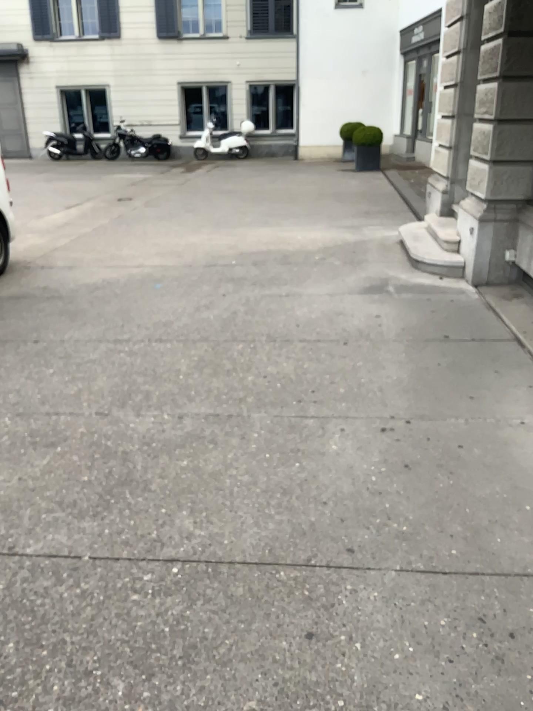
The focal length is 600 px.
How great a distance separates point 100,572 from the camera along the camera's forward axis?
2160 mm

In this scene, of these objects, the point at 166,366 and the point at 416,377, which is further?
the point at 166,366

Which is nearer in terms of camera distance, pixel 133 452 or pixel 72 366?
pixel 133 452

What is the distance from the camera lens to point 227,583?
2.09 meters

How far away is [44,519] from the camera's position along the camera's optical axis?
2475mm

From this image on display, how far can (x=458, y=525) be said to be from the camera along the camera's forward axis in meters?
2.33

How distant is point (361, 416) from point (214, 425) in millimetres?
788

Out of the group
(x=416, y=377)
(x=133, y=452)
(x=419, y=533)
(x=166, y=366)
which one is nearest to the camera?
(x=419, y=533)

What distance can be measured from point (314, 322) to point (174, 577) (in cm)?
279

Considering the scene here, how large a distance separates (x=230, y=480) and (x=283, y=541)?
483mm

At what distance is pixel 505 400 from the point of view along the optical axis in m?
3.31

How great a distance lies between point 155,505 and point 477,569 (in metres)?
1.29

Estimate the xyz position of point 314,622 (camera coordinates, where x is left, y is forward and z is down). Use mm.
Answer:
(-154, 1905, 875)

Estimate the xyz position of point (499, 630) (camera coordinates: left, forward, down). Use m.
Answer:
(-0.73, 1.86, 0.88)

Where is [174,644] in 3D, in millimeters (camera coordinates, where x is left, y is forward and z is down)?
(281, 1855, 921)

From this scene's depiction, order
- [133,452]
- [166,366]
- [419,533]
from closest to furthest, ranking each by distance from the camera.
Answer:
[419,533] → [133,452] → [166,366]

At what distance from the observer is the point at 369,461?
9.14 feet

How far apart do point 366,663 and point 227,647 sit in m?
0.42

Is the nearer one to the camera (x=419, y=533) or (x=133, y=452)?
(x=419, y=533)

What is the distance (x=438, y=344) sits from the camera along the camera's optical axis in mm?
4125

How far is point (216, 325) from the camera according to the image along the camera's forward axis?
184 inches

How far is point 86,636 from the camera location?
6.22ft

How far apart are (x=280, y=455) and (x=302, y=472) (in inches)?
7.1
